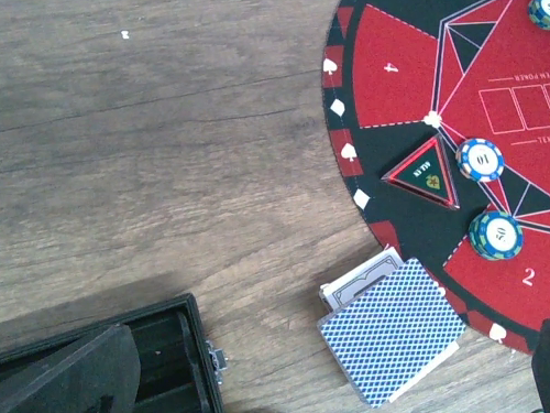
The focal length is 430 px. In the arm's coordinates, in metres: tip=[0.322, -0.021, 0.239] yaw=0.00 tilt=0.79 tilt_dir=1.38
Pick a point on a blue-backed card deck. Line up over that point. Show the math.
Blue-backed card deck: at (400, 328)
Spot straight below the gripper: (276, 346)
Error right in the picture ≈ 0.081 m
Error up in the picture ≈ 0.011 m
Picture right, in the arm's axes = (cos(yaw), sin(yaw)) = (cos(0.00), sin(0.00)) = (1.000, 0.000)
Picture up, in the arm's axes = (-sin(yaw), cos(yaw)) = (0.000, 1.000)
Move = error right × picture right + error up × picture up = 0.081 × (1.000, 0.000) + 0.011 × (0.000, 1.000) = (0.081, 0.011) m
New position = tip + move = (0.322, -0.021) + (0.081, 0.011) = (0.403, -0.010) m
Length of the move = √(0.081² + 0.011²) = 0.082 m
Lined up already (within 0.02 m)? 0.082 ≥ 0.02, so no
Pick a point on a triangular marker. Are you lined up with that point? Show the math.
Triangular marker: at (422, 174)
Spot straight below the gripper: (276, 346)
Error right in the picture ≈ 0.118 m
Error up in the picture ≈ 0.138 m
Picture right, in the arm's axes = (cos(yaw), sin(yaw)) = (cos(0.00), sin(0.00)) = (1.000, 0.000)
Picture up, in the arm's axes = (-sin(yaw), cos(yaw)) = (0.000, 1.000)
Move = error right × picture right + error up × picture up = 0.118 × (1.000, 0.000) + 0.138 × (0.000, 1.000) = (0.118, 0.138) m
New position = tip + move = (0.322, -0.021) + (0.118, 0.138) = (0.440, 0.117) m
Length of the move = √(0.118² + 0.138²) = 0.182 m
Lined up (within 0.02 m)? 0.182 ≥ 0.02, so no
